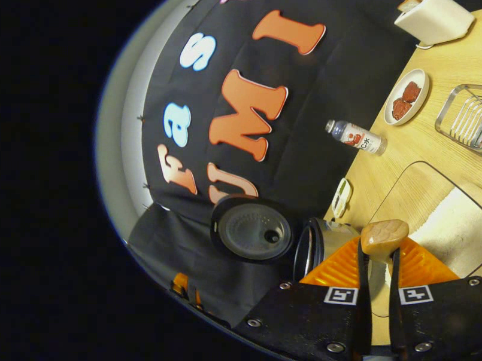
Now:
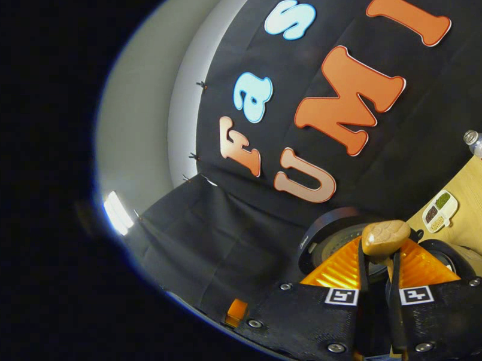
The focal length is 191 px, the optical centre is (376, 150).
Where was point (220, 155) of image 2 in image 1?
[164, 181]
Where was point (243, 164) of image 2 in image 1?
[183, 185]
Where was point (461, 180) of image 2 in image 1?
[355, 167]
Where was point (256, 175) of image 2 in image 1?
[194, 193]
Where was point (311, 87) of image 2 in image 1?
[217, 108]
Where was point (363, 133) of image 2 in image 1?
[263, 140]
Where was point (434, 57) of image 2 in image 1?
[313, 62]
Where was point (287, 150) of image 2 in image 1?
[210, 165]
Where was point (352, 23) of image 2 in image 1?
[242, 47]
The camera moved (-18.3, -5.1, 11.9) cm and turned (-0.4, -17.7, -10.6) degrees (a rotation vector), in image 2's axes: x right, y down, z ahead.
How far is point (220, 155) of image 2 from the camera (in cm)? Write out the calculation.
Match in image 1: (164, 181)
Lens distortion: too large to triangulate
Estimated depth ≈ 84.4 cm
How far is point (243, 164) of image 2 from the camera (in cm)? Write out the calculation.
Match in image 1: (183, 185)
Lens distortion: too large to triangulate
Estimated depth ≈ 84.6 cm
